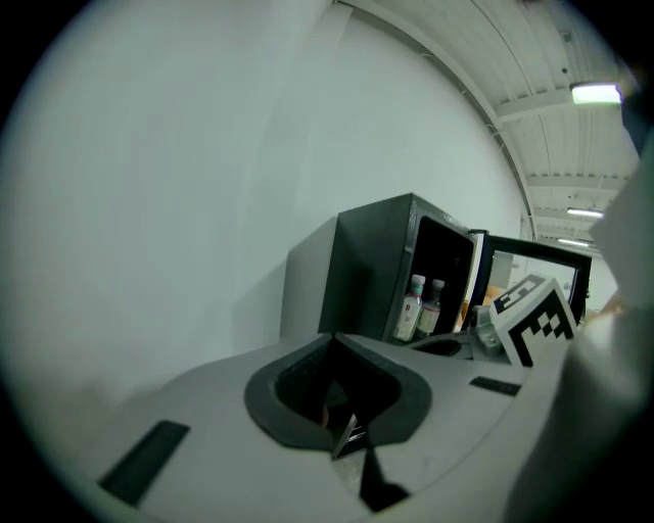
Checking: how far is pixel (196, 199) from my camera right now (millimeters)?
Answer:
Roughly 350 mm
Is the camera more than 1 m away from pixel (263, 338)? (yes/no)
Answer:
No
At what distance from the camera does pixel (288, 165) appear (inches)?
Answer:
Roughly 17.5 in
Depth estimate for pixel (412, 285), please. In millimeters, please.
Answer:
Roughly 439 mm
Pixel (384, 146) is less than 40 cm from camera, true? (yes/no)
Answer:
No
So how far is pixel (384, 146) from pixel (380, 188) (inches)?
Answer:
Roughly 8.6 in
